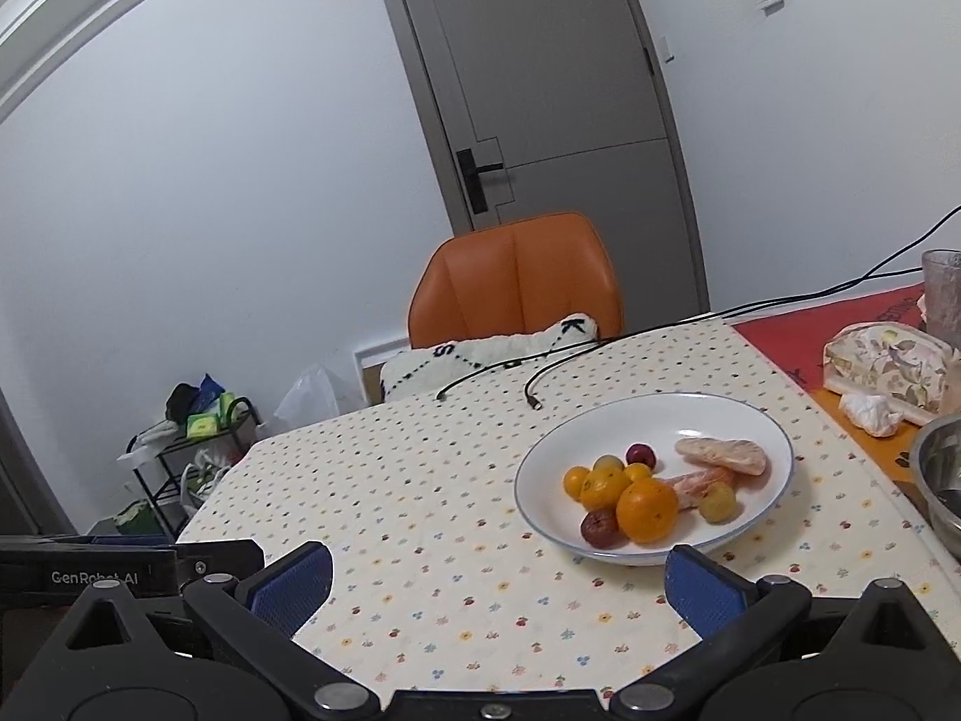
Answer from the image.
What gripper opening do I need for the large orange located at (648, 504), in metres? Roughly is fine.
0.04 metres
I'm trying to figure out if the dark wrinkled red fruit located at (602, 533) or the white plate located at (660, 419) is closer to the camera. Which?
The dark wrinkled red fruit
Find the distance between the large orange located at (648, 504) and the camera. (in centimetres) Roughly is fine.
32 centimetres
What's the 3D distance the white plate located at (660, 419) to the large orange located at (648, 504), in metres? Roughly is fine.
0.13 metres
